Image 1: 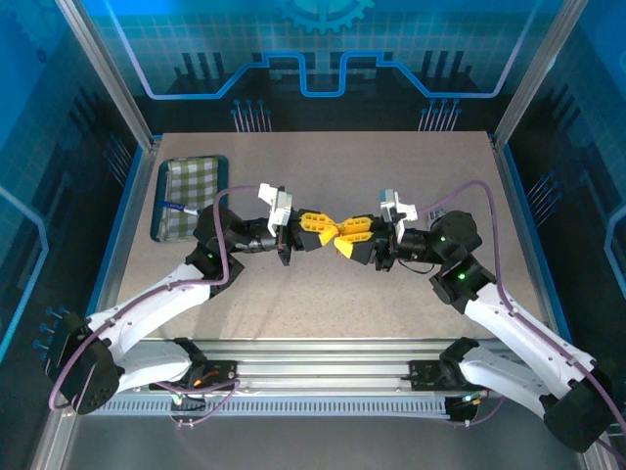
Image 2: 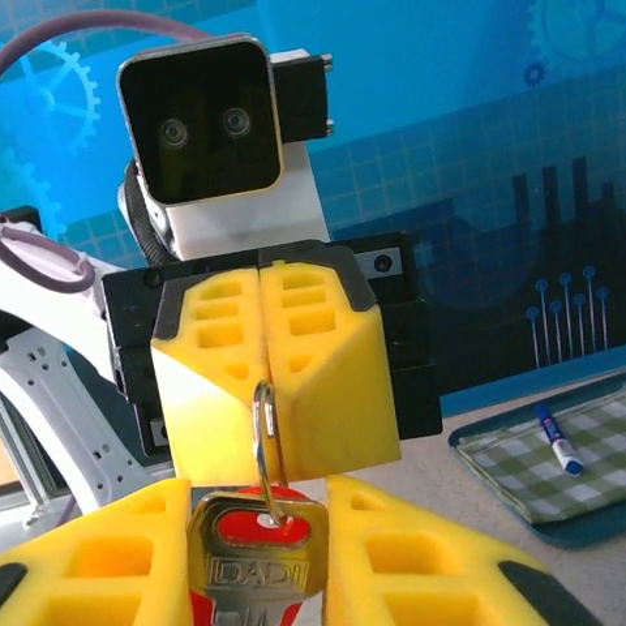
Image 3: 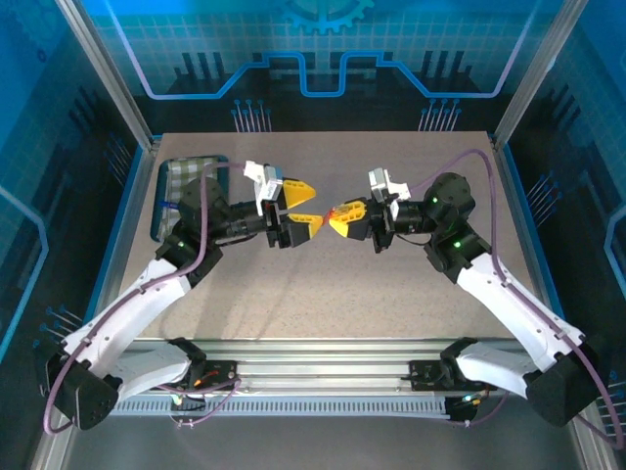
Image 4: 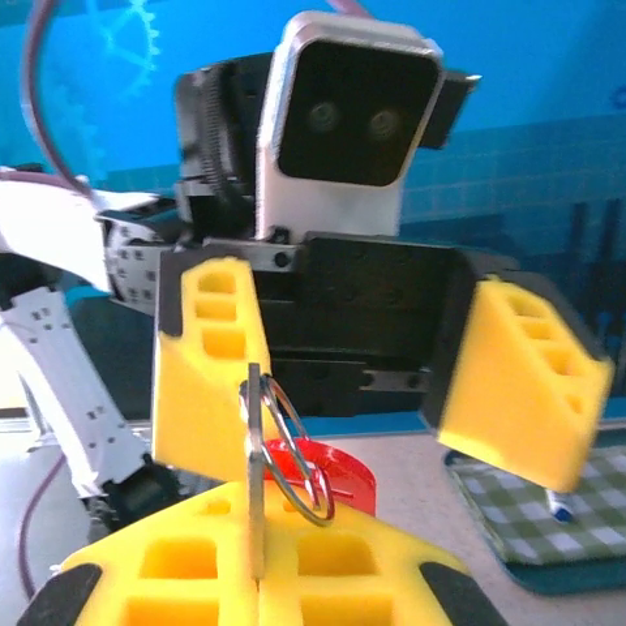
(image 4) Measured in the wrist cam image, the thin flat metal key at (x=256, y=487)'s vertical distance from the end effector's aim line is 0.022 m up.
